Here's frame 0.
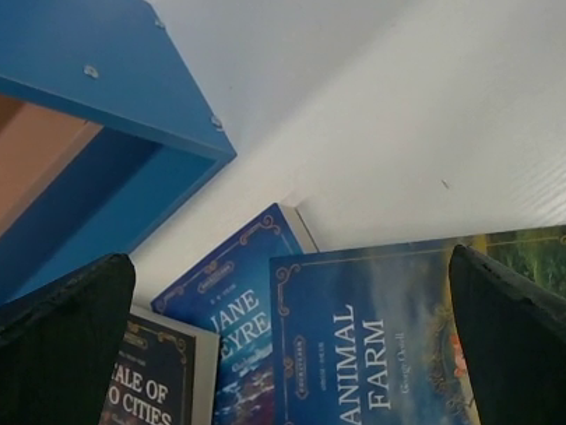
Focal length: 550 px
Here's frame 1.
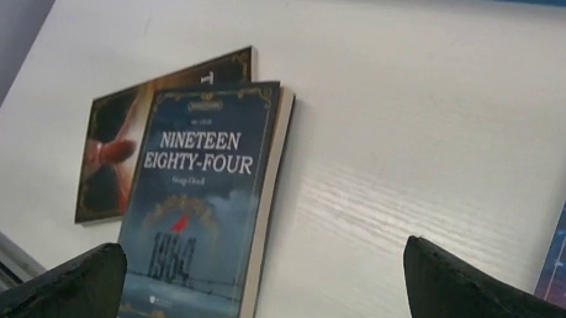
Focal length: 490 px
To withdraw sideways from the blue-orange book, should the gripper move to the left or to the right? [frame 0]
left
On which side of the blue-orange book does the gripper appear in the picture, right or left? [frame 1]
right
